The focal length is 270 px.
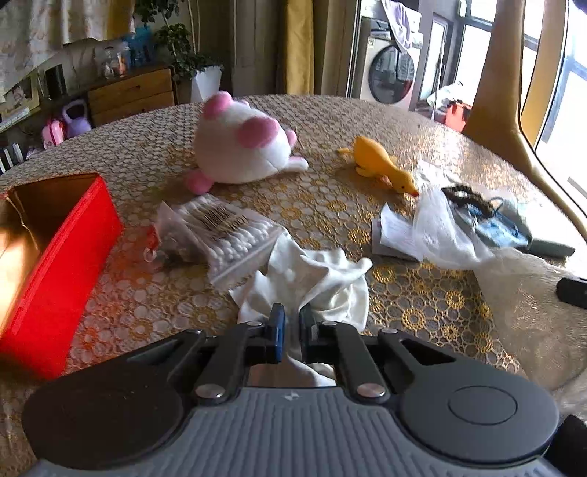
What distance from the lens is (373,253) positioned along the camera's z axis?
231mm

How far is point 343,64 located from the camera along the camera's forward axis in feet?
4.33

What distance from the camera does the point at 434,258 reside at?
21.0cm

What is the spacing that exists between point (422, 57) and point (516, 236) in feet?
7.44

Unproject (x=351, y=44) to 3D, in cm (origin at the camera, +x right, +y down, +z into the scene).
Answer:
(34.1, -111.8, 120.8)

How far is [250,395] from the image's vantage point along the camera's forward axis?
61mm

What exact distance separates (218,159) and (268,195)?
0.07 m

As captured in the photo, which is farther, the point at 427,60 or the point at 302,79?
the point at 427,60

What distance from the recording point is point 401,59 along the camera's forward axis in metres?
1.50

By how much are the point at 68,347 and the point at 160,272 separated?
103 millimetres

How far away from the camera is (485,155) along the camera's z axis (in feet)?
1.45

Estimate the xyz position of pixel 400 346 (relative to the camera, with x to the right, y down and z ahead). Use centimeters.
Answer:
(3.5, 3.2, 7.7)

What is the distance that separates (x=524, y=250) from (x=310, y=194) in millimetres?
259

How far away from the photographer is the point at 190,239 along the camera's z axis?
0.21 metres

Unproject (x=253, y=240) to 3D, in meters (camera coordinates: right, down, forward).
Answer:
(-0.029, -0.003, 0.216)

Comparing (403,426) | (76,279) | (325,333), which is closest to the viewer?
(403,426)

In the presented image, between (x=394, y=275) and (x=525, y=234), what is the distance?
20.4 centimetres

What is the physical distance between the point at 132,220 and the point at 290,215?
164 mm

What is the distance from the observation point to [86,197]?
17.7 cm

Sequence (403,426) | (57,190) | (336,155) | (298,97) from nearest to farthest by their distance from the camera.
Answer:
1. (403,426)
2. (57,190)
3. (336,155)
4. (298,97)

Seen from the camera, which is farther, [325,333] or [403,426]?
[325,333]

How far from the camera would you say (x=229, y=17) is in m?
1.21

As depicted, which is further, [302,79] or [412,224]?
[302,79]
